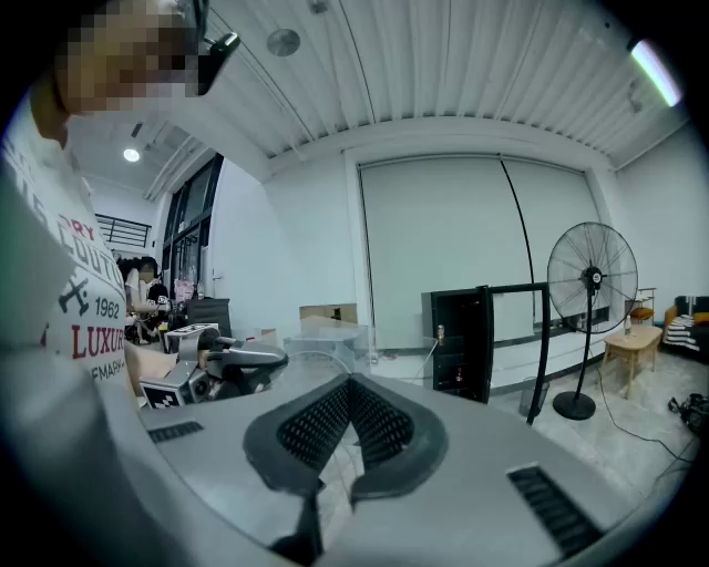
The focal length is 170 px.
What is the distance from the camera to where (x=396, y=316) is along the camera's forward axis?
1469mm

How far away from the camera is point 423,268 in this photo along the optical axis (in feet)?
4.79

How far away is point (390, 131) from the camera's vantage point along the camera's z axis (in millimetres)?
1393

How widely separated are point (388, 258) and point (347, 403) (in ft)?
4.98

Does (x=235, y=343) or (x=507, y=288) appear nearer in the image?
(x=235, y=343)

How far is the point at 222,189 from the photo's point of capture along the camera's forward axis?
2198 millimetres

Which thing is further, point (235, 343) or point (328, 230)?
point (328, 230)

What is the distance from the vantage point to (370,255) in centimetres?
159.2

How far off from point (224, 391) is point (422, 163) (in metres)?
2.22

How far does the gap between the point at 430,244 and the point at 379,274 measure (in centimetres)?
55.6

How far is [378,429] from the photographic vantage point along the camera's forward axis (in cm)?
7.5

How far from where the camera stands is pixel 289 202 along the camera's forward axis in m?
1.76

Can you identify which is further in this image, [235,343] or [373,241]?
[373,241]

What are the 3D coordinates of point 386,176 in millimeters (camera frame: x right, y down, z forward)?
(318, -1189, 1633)

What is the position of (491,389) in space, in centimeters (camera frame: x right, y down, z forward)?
(89.7, 69.6, 83.3)

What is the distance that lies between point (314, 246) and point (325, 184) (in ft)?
2.37

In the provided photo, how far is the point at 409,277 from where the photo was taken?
4.865 feet
